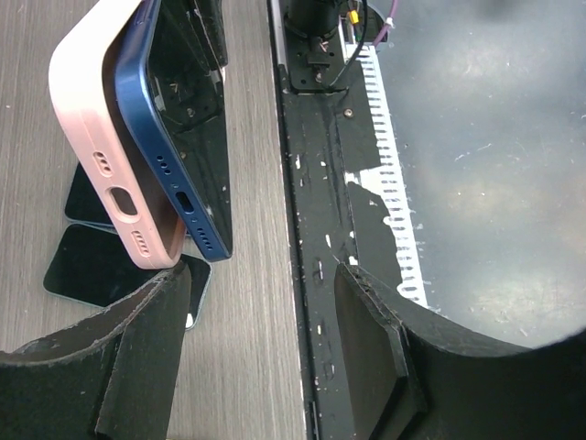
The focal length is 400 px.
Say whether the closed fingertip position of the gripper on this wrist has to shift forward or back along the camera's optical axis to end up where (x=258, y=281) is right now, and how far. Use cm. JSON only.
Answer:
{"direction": "forward", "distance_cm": 24.9}

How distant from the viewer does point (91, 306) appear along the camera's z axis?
1.187 ft

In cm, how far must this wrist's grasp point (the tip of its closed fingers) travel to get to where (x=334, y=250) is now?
27.7

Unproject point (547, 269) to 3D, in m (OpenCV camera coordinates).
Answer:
(0.285, 0.056, 0.453)

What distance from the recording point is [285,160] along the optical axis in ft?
1.486

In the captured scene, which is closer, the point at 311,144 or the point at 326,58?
the point at 311,144

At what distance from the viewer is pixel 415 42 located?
1.729 ft

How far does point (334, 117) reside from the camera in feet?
1.542

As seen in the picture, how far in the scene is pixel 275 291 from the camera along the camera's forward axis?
39.8 centimetres

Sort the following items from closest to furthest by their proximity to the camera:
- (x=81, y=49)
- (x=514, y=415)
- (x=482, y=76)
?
(x=514, y=415), (x=81, y=49), (x=482, y=76)

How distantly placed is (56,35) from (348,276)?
49.0 centimetres

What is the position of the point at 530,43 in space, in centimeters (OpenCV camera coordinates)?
(33.0, -24.5, 56.0)

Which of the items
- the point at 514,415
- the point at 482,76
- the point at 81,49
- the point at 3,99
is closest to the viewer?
the point at 514,415

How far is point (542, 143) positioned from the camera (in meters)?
0.508

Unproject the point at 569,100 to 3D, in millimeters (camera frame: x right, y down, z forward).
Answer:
(368, -159, 539)

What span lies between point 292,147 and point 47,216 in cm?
26.5

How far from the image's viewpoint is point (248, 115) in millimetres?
454

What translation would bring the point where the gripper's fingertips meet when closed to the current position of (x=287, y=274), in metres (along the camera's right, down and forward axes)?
(0.003, 0.037, 0.256)

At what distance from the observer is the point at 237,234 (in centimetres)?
40.8

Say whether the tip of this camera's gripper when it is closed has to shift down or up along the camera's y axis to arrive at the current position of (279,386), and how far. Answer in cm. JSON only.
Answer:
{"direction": "down", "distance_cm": 13.7}

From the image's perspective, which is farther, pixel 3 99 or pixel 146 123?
pixel 3 99

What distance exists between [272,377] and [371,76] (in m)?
0.369

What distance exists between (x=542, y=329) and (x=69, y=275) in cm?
48.4

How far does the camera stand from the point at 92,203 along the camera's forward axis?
38.4 cm

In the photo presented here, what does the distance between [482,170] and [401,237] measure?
14.1 centimetres

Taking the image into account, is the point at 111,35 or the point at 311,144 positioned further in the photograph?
the point at 311,144

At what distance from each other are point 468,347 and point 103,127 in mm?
86
